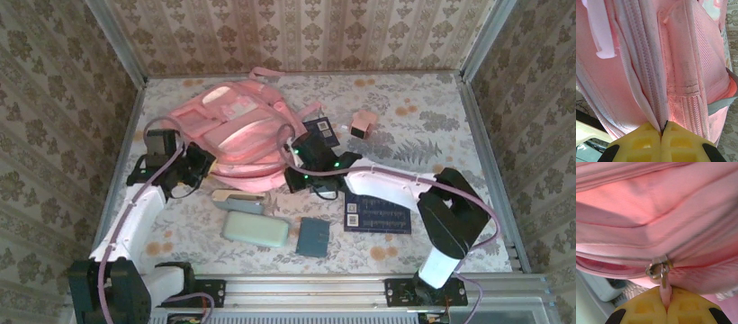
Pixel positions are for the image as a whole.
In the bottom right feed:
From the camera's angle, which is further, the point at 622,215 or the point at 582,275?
the point at 582,275

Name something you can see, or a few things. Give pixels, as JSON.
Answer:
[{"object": "metal zipper slider", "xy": [657, 269]}]

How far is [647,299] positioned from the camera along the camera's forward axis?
0.237 feet

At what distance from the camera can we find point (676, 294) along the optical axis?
0.077m

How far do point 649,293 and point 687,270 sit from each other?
0.030m

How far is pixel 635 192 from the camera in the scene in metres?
0.083

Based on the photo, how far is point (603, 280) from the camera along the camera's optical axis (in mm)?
181

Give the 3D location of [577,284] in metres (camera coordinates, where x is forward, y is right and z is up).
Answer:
(0.190, -0.111, -0.058)

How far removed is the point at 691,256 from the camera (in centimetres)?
8.3

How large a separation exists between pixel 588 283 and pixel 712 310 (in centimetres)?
18.4

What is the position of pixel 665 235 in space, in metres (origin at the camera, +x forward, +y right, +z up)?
(0.082, 0.005, 0.005)

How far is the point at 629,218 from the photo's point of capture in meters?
0.088

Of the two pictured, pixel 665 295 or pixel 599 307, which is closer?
pixel 665 295

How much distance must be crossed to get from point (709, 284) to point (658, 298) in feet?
0.116

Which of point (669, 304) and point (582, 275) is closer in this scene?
point (669, 304)

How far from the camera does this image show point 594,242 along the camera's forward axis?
0.089 meters

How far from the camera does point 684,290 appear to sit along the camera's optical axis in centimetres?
8.2

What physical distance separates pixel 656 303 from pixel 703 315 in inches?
0.92
